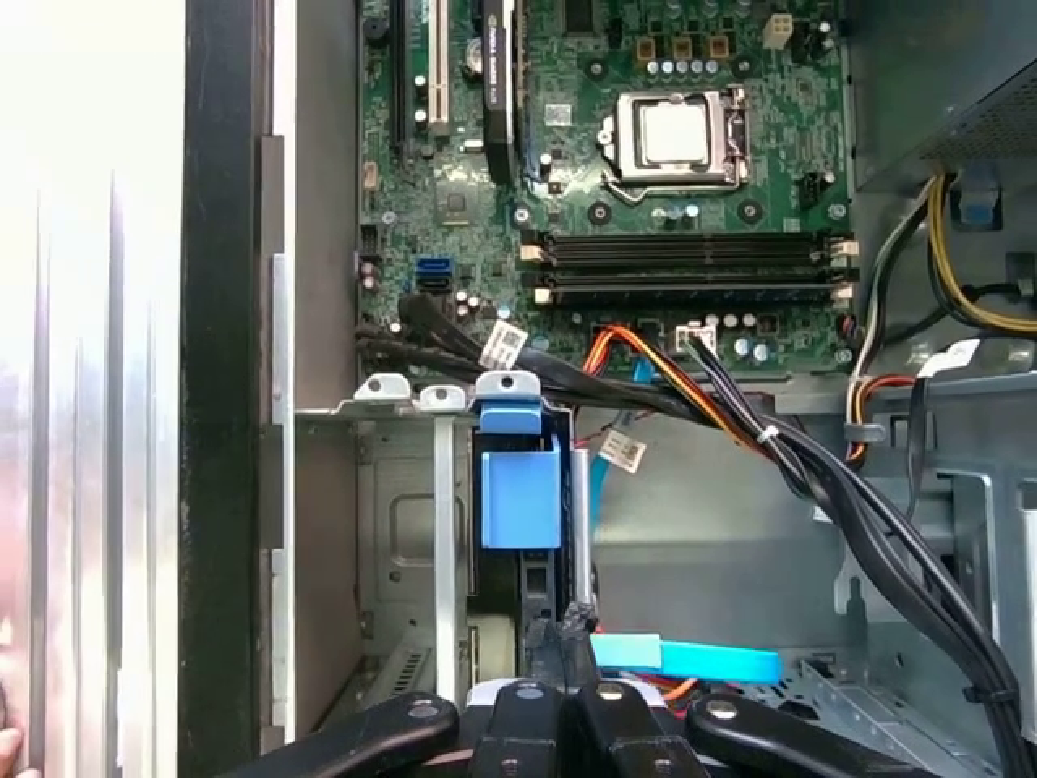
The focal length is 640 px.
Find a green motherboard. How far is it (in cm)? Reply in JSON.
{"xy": [438, 206], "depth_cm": 31.8}
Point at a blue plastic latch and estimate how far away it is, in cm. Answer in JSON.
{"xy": [520, 478], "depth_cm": 17.2}
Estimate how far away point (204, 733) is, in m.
0.153
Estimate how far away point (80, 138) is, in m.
0.340
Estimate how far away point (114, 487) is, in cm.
33.1
